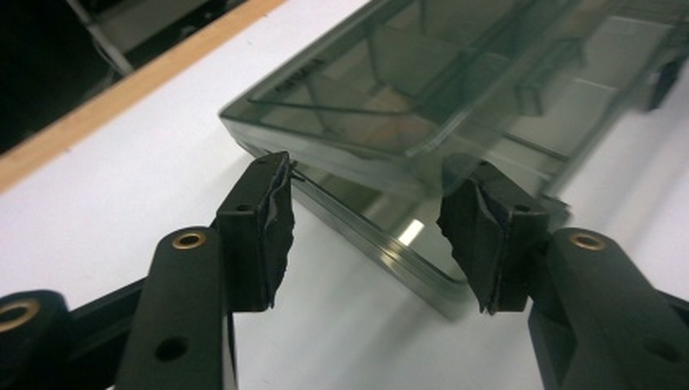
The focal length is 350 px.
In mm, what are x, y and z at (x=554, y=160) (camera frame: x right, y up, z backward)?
(100, 17, -167)

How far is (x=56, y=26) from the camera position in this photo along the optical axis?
59.90 inches

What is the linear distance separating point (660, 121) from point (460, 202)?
0.156m

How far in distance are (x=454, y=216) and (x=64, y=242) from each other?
0.756 ft

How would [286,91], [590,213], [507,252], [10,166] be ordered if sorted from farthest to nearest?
[10,166]
[286,91]
[590,213]
[507,252]

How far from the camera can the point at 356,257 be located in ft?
0.530

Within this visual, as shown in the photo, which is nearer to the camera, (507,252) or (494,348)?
(507,252)

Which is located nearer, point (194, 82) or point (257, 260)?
point (257, 260)

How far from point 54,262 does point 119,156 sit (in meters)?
0.082

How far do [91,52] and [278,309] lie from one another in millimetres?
2033

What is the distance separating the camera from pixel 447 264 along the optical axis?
14.9 centimetres

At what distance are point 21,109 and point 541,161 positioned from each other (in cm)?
205.5

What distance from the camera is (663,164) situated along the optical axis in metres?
0.156

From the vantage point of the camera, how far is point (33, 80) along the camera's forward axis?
151.9 centimetres

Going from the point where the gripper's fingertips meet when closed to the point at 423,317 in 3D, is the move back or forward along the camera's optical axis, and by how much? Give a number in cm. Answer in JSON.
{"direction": "forward", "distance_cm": 2.8}

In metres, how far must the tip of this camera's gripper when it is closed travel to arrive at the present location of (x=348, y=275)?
0.058

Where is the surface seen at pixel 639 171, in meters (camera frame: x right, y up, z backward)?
(0.132, 0.011, -0.157)

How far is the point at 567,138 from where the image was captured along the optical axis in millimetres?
172

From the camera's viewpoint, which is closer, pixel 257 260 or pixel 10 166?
pixel 257 260

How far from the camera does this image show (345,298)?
15.1 cm

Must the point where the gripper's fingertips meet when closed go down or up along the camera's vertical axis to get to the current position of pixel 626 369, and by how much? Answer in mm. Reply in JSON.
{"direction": "down", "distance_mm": 19}

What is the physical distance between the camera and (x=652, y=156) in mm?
160

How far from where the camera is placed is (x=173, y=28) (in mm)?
1812

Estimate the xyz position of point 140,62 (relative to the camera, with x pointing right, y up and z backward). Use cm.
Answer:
(-99.2, 64.5, -170.2)

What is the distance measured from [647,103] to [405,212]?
0.425 ft

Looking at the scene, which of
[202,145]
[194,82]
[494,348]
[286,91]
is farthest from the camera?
[194,82]

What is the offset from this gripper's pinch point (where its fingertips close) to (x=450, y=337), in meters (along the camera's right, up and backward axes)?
(0.030, -0.052, -0.021)
